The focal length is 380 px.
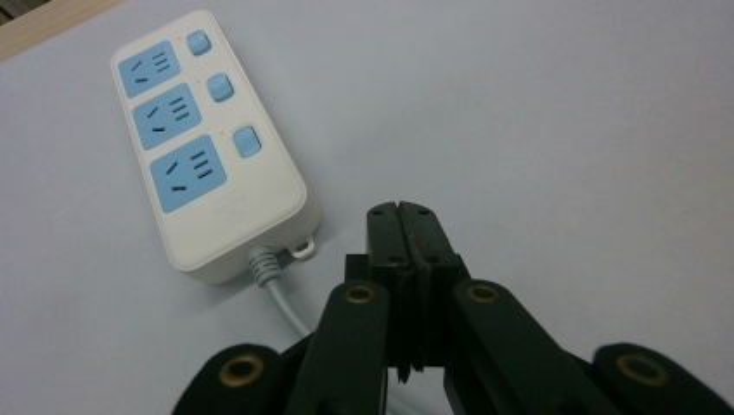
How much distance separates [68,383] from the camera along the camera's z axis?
0.592 ft

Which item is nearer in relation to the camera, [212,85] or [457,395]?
[457,395]

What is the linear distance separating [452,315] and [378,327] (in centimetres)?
1.8

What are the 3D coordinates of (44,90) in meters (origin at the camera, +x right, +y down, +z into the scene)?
(-0.235, -0.085, 0.272)

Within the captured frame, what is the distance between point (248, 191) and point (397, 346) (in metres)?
0.12

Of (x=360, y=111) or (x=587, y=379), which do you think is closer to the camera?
(x=587, y=379)

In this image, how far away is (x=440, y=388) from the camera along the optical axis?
15.8 cm

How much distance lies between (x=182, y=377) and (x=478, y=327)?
0.539 feet

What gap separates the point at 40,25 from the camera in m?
0.31

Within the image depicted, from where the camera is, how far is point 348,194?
0.20 m

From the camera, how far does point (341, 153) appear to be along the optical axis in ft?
0.70

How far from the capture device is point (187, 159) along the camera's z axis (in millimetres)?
190

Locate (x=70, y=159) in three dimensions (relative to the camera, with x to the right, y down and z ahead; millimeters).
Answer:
(-192, -31, 240)

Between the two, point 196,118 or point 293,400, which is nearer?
point 293,400

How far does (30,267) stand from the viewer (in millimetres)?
211

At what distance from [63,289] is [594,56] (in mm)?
327

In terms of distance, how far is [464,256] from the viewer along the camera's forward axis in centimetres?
18.0

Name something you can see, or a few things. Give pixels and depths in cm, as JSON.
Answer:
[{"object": "white three-socket plastic power strip", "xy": [208, 147], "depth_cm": 19.1}]
